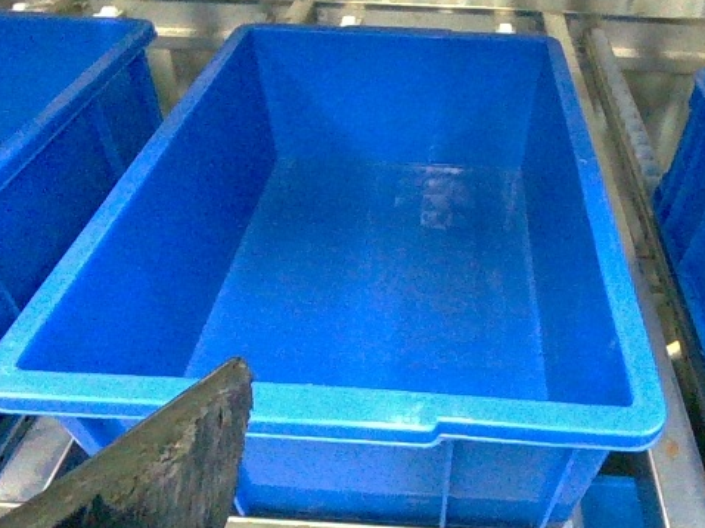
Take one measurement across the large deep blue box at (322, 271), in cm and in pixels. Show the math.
Actual size ≈ 35.1 cm
Edges: (66, 258), (631, 288)
Apparent size = √((631 - 66)² + (288 - 258)²) = 566 px
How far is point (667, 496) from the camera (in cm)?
39.6
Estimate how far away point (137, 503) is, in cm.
7.1
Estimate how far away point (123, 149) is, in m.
0.61
